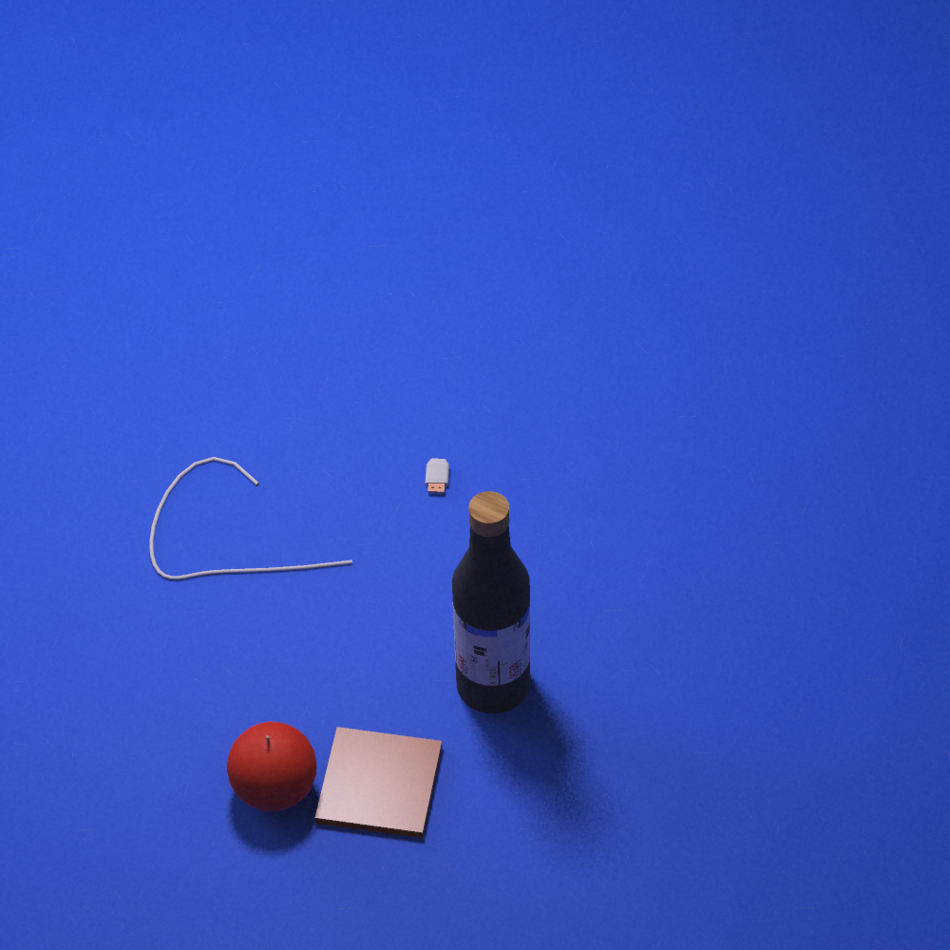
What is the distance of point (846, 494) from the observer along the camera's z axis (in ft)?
7.31

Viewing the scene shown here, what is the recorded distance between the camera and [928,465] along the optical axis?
224.6cm

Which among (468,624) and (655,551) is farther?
(655,551)

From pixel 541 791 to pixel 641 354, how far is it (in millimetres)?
465

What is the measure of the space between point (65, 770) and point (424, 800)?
0.945 ft

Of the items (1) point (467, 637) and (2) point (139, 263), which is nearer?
(1) point (467, 637)

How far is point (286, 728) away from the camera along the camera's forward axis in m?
2.02

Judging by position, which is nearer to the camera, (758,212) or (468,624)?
(468,624)

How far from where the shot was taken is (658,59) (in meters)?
2.57

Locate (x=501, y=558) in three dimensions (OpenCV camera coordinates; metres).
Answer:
(0.020, 0.062, 1.960)

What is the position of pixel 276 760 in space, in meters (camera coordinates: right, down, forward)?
(-0.152, 0.219, 1.997)

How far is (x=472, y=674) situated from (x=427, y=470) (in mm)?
249

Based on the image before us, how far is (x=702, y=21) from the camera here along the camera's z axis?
2.61m

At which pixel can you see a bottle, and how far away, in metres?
(491, 612), 1.986 metres

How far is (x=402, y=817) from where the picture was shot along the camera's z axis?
79.74 inches

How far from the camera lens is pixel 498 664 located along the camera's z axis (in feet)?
6.70

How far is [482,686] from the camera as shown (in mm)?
2066

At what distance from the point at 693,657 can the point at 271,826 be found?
371 mm

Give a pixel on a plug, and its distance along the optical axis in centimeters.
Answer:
[437,476], 223.9 centimeters
